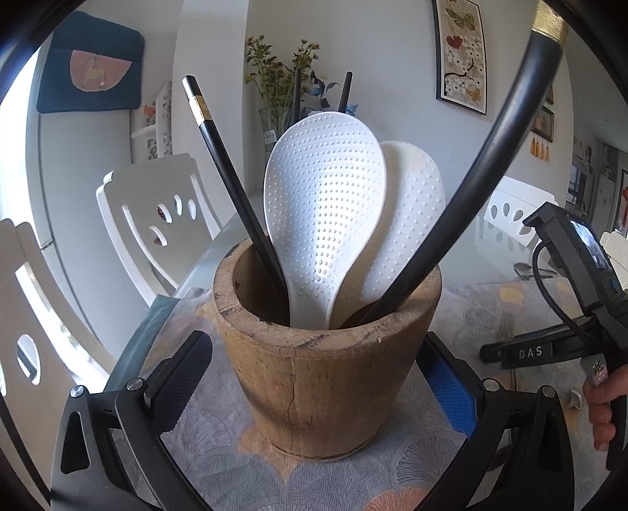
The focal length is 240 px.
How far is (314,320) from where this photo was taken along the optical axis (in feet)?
0.348

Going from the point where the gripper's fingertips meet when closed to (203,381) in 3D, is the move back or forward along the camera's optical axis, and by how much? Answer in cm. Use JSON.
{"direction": "forward", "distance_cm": 3.0}

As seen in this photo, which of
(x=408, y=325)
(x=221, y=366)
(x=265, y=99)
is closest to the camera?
(x=408, y=325)

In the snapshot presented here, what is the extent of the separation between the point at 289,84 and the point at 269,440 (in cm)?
89.4

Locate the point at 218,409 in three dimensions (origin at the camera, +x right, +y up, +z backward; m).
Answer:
(-0.067, -0.105, -0.142)

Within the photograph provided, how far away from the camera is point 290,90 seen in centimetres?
66.0

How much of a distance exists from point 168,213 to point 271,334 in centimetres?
48.6

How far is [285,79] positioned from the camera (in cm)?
64.6

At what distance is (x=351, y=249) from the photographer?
95 mm

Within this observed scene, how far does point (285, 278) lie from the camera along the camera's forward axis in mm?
112

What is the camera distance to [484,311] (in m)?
0.238

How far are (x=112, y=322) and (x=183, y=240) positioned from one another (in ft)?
1.941

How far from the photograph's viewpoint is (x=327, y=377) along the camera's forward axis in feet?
0.203

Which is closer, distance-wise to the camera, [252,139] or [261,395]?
[261,395]

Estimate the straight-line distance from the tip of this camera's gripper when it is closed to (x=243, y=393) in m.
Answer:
0.086

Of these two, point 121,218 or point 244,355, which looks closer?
point 244,355

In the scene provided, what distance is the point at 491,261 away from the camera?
38.5 cm

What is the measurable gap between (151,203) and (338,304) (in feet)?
1.430

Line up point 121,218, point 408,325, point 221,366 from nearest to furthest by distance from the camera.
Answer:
1. point 408,325
2. point 221,366
3. point 121,218

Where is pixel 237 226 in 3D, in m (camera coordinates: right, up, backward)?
(-0.159, 0.080, -0.494)

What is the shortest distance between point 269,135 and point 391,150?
70.7 centimetres

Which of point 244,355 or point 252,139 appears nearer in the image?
point 244,355

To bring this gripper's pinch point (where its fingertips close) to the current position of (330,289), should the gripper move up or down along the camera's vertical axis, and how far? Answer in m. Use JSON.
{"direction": "up", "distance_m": 0.024}

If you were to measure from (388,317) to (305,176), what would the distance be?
0.070 meters

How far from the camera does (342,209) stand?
0.316 ft

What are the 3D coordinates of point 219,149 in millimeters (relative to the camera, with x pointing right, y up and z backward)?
(-43, 54, -99)

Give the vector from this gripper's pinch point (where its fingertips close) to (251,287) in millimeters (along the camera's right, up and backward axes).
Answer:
(-27, 24, 25)
